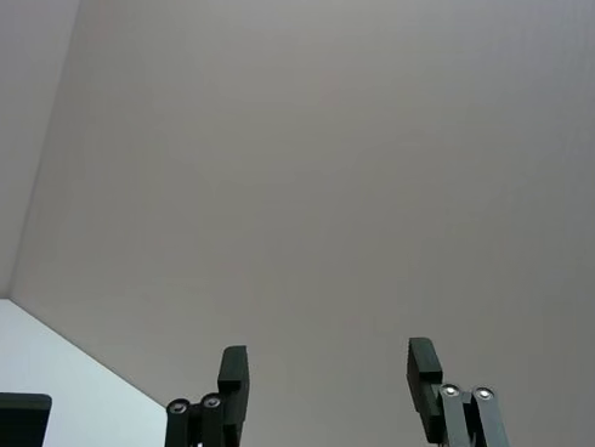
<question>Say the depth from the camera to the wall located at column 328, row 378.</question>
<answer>42.4 centimeters</answer>
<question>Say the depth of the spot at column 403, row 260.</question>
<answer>39.6 centimeters</answer>
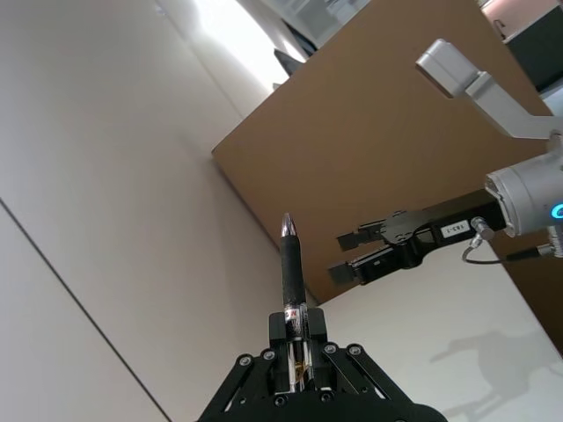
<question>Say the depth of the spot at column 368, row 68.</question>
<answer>75.5 centimeters</answer>
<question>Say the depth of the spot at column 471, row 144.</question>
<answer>71.6 centimeters</answer>
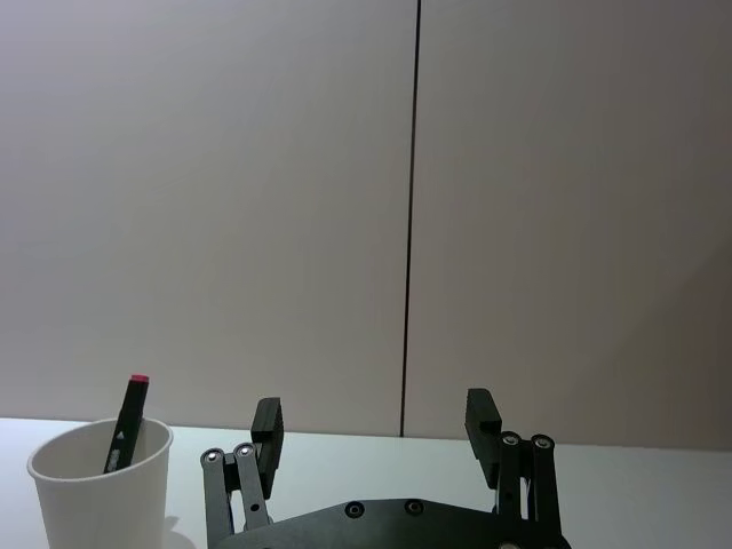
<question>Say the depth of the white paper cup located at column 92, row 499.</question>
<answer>27.3 centimeters</answer>
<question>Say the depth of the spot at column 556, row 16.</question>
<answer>48.3 centimeters</answer>
